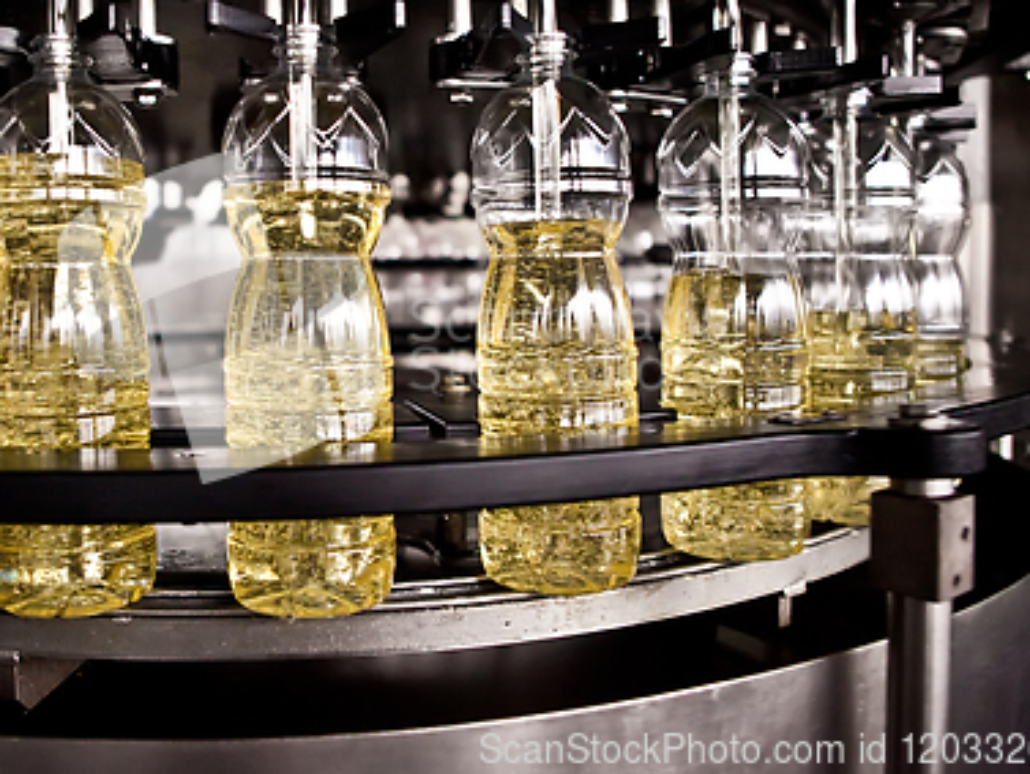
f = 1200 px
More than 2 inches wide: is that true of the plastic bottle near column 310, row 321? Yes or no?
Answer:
Yes
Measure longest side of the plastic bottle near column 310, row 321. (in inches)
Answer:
10.9 inches
